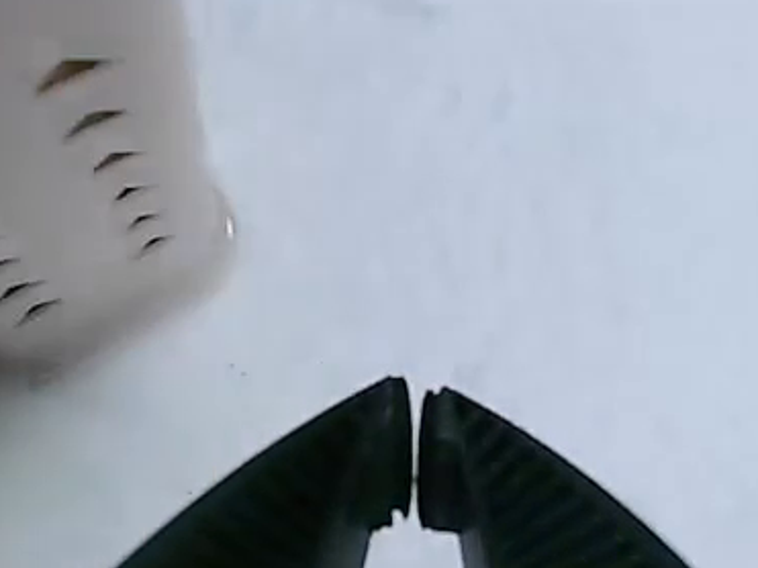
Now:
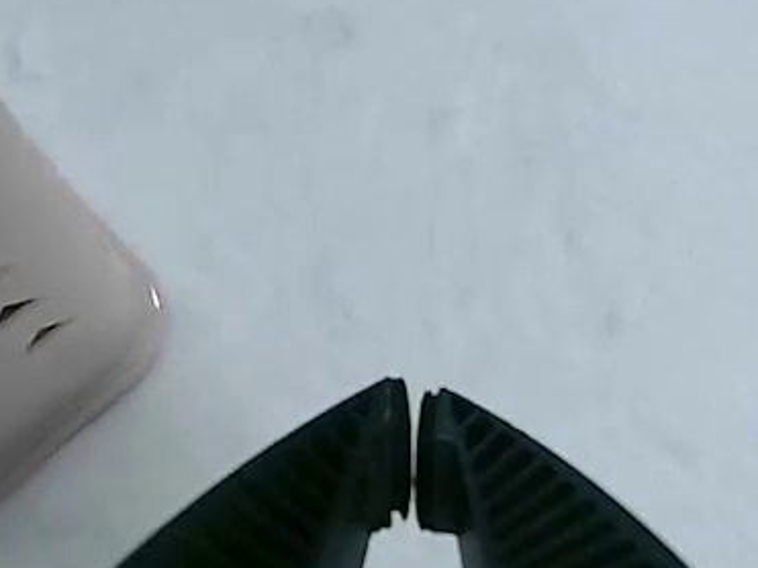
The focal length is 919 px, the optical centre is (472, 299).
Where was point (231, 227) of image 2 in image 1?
[305, 175]
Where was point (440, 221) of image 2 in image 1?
[490, 204]
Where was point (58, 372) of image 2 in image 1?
[148, 277]
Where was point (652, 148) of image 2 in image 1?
[687, 174]
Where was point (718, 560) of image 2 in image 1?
[677, 544]
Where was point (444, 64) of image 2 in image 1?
[517, 63]
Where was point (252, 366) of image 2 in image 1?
[305, 302]
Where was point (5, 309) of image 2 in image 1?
[133, 219]
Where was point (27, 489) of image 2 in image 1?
[92, 372]
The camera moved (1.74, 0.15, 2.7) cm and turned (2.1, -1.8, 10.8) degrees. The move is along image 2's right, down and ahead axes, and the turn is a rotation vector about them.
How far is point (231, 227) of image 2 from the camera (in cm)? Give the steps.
Match in image 1: (305, 175)
Lens distortion: small
Without the rotation = (305, 175) rotated by (-2.1, 1.8, -10.8) degrees = (318, 240)
Shift in x = 318 - 231 = 87 px
Pixels from centre = 318 - 472 = -154 px
Depth = (focal length · move right - pixels from centre · move ahead) / shift = (919 · 1.74 - (-154) · 2.7) / 87 = (1599.06 - (-415.8)) / 87 = 2014.86 / 87 = 23.2 cm
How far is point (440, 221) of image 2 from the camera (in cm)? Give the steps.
Match in image 1: (490, 204)
Lens distortion: small
Without the rotation = (490, 204) rotated by (-2.1, 1.8, -10.8) degrees = (504, 233)
Shift in x = 504 - 440 = 64 px
Pixels from centre = 504 - 472 = 32 px
Depth = (focal length · move right - pixels from centre · move ahead) / shift = (919 · 1.74 - 32 · 2.7) / 64 = (1599.06 - 86.4) / 64 = 1512.66 / 64 = 23.6 cm
